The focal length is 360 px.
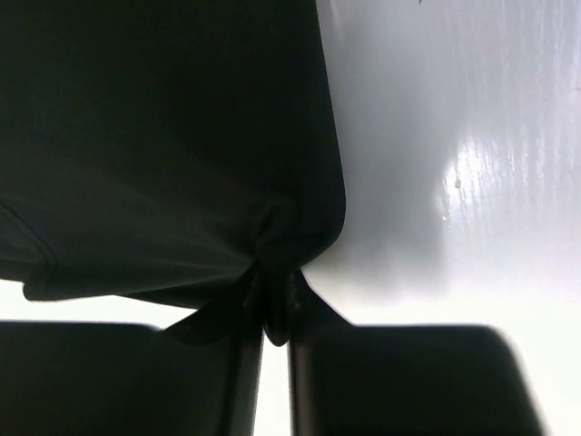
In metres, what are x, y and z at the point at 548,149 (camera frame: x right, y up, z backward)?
(0.068, 0.019, -0.093)

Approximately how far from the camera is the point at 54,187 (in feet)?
0.498

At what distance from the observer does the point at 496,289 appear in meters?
0.125

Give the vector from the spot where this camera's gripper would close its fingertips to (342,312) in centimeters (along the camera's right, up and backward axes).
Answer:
(2.9, -2.4, -0.9)

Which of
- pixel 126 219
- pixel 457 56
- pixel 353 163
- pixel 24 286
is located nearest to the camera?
pixel 457 56

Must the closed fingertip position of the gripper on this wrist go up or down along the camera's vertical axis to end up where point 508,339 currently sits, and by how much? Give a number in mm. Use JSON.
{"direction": "down", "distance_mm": 29}

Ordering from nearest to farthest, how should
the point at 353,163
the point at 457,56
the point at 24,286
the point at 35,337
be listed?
the point at 35,337
the point at 457,56
the point at 353,163
the point at 24,286

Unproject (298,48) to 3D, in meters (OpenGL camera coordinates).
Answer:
(0.002, 0.048, -0.098)

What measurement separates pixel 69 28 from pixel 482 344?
0.443ft

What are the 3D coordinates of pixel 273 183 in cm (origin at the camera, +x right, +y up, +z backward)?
(-0.6, 1.3, -12.4)

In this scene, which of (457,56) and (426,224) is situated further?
(426,224)

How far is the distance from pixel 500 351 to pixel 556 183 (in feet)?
0.287

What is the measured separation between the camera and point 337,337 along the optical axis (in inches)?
1.32

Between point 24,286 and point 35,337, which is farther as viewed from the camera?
point 24,286

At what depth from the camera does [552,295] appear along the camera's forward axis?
0.119 meters

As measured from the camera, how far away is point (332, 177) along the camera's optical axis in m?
0.116

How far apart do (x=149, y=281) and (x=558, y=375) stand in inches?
7.09

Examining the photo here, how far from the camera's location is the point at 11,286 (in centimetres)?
24.5

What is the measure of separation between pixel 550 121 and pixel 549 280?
0.182ft

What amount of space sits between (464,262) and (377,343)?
103mm

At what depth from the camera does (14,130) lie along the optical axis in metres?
0.138

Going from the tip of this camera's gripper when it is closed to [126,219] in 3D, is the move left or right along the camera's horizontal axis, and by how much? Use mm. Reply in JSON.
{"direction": "left", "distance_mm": 64}

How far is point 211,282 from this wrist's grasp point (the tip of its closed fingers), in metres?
0.038

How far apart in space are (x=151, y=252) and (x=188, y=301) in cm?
3.4

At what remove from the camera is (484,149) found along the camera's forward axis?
98 millimetres

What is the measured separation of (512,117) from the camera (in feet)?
0.300

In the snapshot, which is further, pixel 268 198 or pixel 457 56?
pixel 268 198
